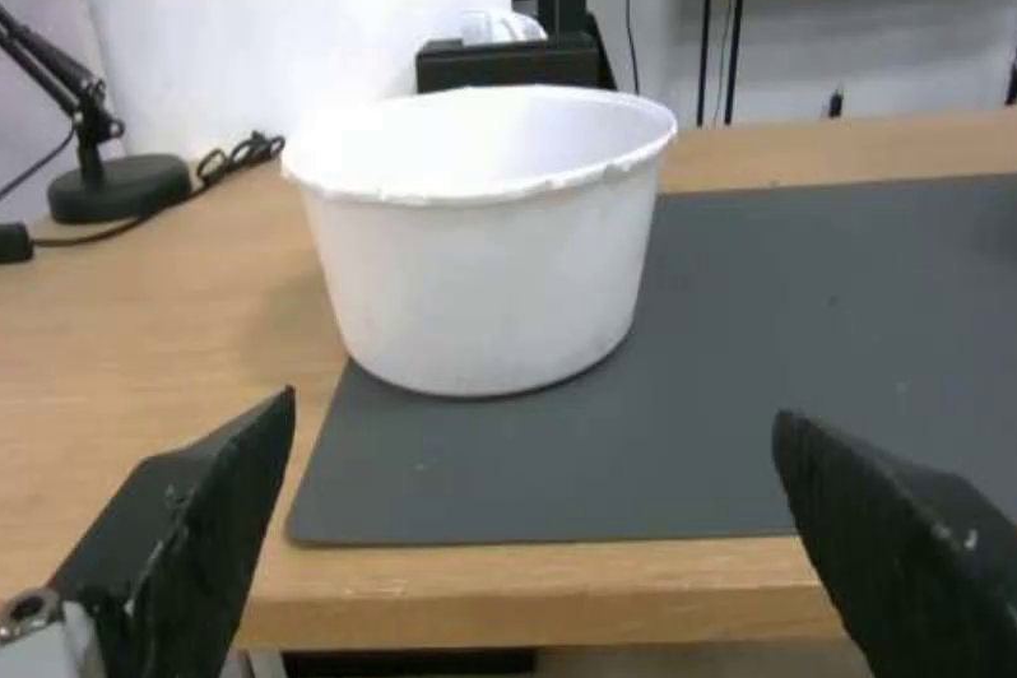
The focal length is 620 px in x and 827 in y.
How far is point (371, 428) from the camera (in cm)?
34.0
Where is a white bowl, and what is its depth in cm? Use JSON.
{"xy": [478, 217], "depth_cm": 28.6}
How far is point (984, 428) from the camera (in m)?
0.306
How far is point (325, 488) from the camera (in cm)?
30.7
